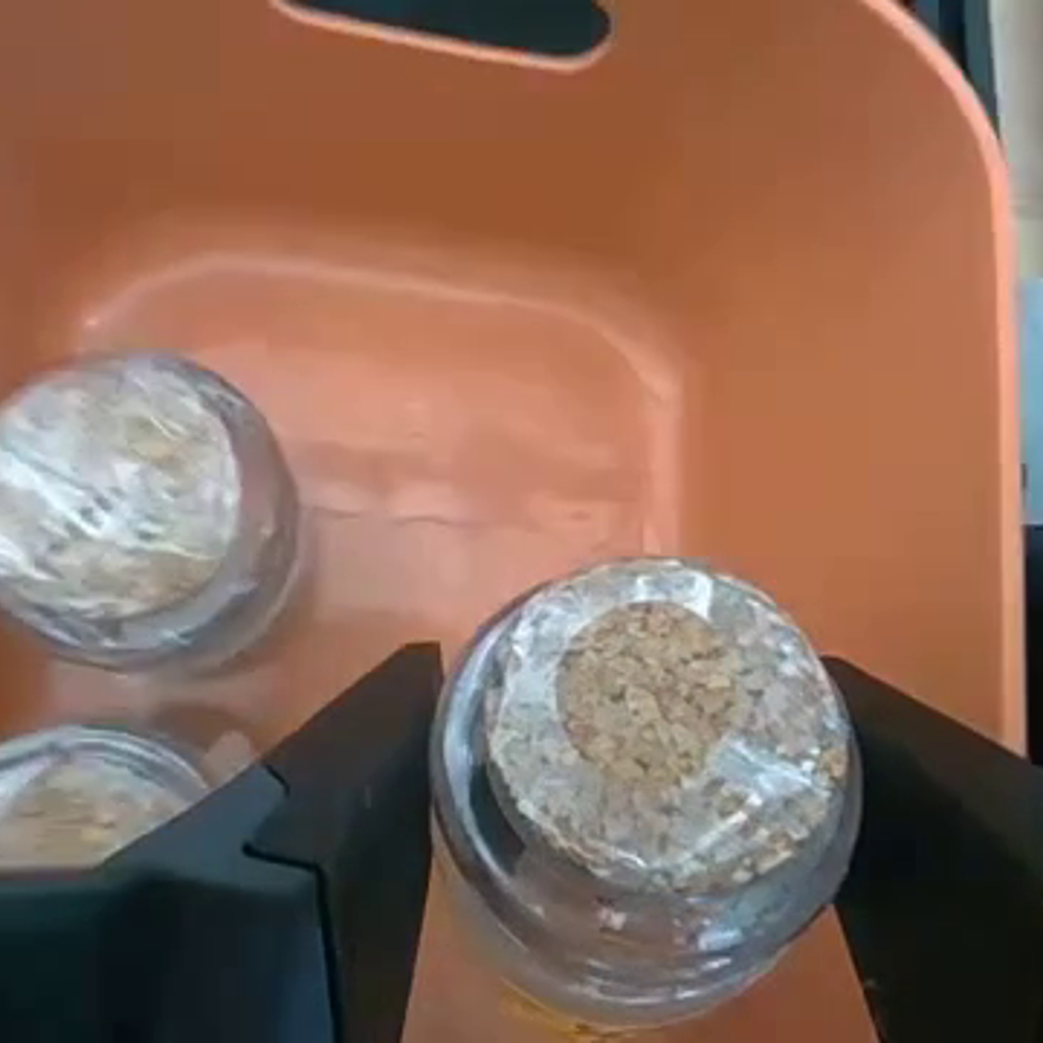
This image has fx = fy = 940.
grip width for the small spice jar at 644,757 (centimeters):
3.7
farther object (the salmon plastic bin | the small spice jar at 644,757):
salmon plastic bin
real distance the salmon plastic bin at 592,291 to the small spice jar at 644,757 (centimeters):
12.2
